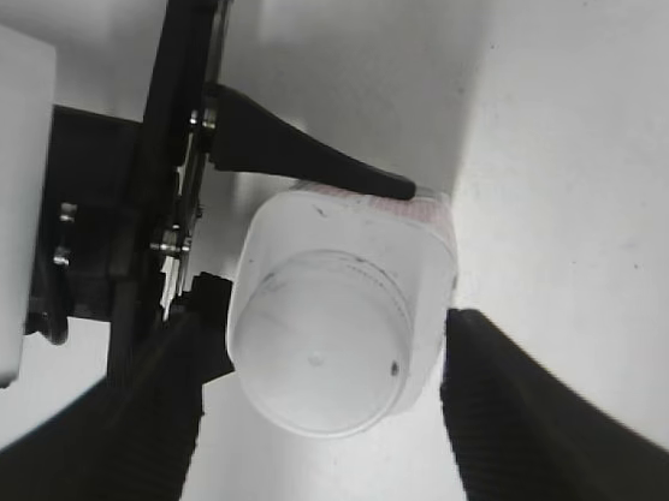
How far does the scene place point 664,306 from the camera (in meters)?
0.243

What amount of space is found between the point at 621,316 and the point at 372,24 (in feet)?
0.509

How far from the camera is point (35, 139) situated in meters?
0.100

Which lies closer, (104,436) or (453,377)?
(104,436)

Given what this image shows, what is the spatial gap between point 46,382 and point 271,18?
8.20 inches

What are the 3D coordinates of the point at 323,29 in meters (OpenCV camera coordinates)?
(-0.004, -0.084, 0.221)

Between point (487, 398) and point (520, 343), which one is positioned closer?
point (487, 398)

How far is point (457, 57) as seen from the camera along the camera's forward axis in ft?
0.720

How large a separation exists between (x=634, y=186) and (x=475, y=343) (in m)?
0.161

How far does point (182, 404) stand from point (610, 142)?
188mm

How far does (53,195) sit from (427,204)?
10.8 centimetres

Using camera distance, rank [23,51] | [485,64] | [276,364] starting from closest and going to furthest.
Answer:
[23,51], [276,364], [485,64]

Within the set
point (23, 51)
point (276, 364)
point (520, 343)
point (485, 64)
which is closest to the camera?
point (23, 51)

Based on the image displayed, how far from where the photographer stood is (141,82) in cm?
23.5

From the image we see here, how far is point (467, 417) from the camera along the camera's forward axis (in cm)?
10.6

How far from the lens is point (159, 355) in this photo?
0.097 m

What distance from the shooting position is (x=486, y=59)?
0.218 metres

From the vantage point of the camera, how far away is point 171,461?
102 millimetres

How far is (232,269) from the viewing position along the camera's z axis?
0.259 meters

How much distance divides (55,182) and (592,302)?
0.674 feet

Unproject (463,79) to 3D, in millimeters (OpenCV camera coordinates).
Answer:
(49, -65, 222)

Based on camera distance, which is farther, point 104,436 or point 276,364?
point 276,364

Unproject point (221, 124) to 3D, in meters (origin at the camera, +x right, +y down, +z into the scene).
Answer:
(-0.032, -0.036, 0.166)
